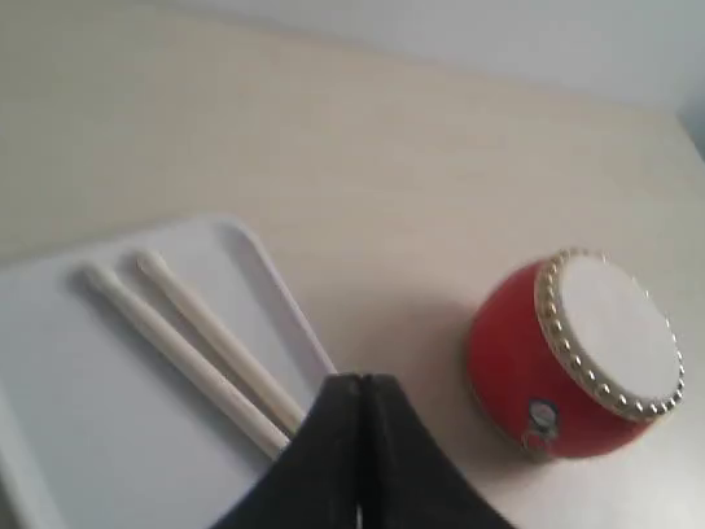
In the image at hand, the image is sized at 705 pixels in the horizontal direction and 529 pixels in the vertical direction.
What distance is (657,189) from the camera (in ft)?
2.455

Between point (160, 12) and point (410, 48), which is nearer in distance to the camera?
point (160, 12)

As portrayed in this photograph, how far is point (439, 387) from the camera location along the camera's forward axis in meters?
0.453

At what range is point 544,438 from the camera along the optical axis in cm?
41.0

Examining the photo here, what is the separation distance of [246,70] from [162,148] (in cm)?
11.5

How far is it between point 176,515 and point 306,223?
8.37 inches

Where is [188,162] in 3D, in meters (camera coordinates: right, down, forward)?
(-0.113, -0.070, 0.441)

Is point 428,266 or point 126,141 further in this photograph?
point 428,266

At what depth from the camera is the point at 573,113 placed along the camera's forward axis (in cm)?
74.0

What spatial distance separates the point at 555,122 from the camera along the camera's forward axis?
0.708 meters

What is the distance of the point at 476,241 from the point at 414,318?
11.3cm

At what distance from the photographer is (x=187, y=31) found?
499 millimetres

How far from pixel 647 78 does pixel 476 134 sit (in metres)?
0.340

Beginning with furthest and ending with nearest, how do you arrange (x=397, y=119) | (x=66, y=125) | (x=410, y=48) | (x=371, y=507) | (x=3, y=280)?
(x=410, y=48), (x=397, y=119), (x=66, y=125), (x=3, y=280), (x=371, y=507)

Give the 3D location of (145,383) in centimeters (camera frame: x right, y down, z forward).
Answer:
(-11.5, 6.6, 35.9)

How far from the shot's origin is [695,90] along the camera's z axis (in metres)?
0.875

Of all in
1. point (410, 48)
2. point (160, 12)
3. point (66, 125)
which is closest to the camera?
point (66, 125)

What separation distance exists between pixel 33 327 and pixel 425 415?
247mm

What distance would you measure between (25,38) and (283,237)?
0.698ft

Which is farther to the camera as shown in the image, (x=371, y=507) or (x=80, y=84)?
(x=80, y=84)

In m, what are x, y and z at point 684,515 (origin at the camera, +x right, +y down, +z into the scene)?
(0.263, 0.198, 0.510)

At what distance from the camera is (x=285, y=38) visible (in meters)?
0.553

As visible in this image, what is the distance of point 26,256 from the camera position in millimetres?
360
